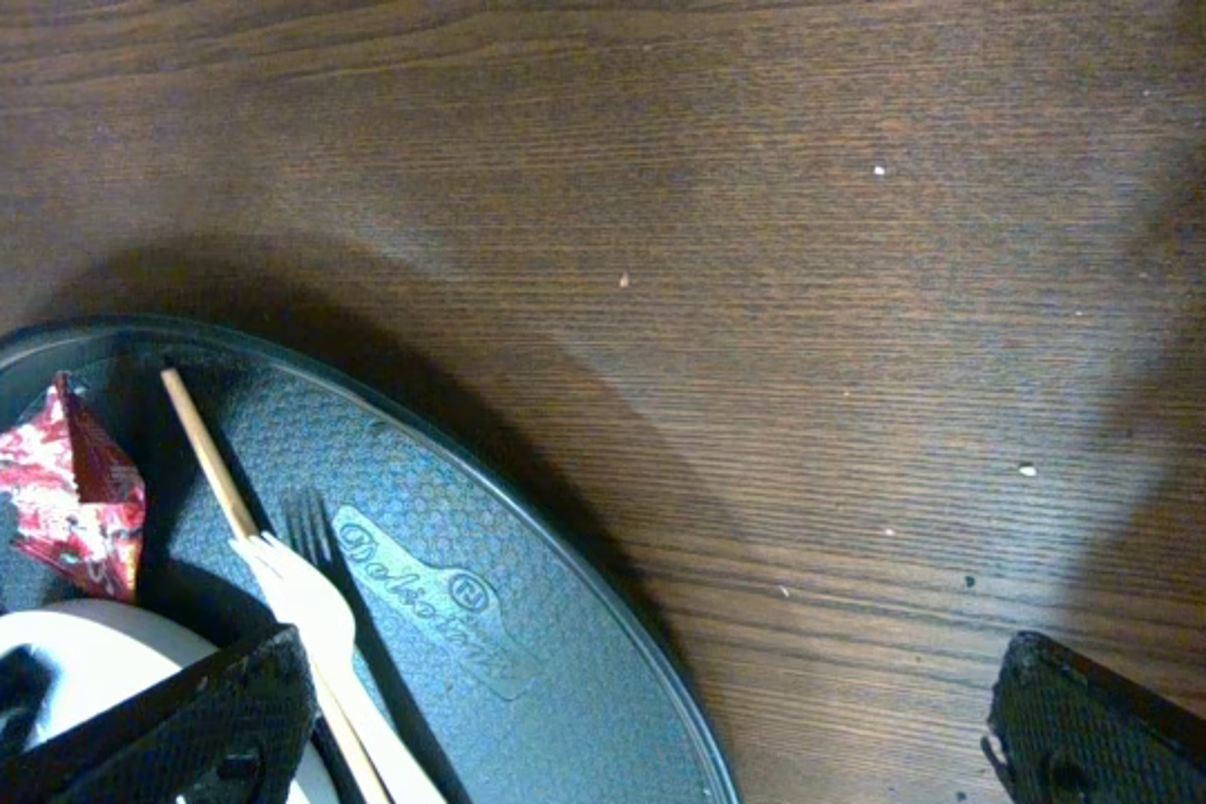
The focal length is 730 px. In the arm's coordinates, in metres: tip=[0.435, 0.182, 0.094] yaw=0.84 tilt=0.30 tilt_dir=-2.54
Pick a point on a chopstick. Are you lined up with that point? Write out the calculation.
Chopstick: at (219, 479)
Spot straight below the gripper: (769, 402)
Error right in the picture ≈ -0.183 m
Error up in the picture ≈ -0.046 m
Picture right, in the arm's axes = (cos(yaw), sin(yaw)) = (cos(0.84), sin(0.84)) = (0.667, 0.745)
Picture up, in the arm's axes = (-sin(yaw), cos(yaw)) = (-0.745, 0.667)
Move = error right × picture right + error up × picture up = -0.183 × (0.667, 0.745) + (-0.046) × (-0.745, 0.667) = (-0.088, -0.167) m
Goal = tip + move = (0.435, 0.182) + (-0.088, -0.167) = (0.347, 0.015) m
Distance to move = √((-0.088)² + (-0.167)²) = 0.189 m
Lined up (within 0.02 m)? 0.189 ≥ 0.02, so no
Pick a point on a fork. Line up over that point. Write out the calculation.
Fork: at (313, 606)
Spot straight below the gripper: (769, 402)
Error right in the picture ≈ -0.153 m
Error up in the picture ≈ -0.091 m
Picture right, in the arm's axes = (cos(yaw), sin(yaw)) = (cos(0.84), sin(0.84)) = (0.667, 0.745)
Picture up, in the arm's axes = (-sin(yaw), cos(yaw)) = (-0.745, 0.667)
Move = error right × picture right + error up × picture up = -0.153 × (0.667, 0.745) + (-0.091) × (-0.745, 0.667) = (-0.034, -0.175) m
Goal = tip + move = (0.435, 0.182) + (-0.034, -0.175) = (0.401, 0.007) m
Distance to move = √((-0.034)² + (-0.175)²) = 0.178 m
Lined up before the move (within 0.02 m)? 0.178 ≥ 0.02, so no
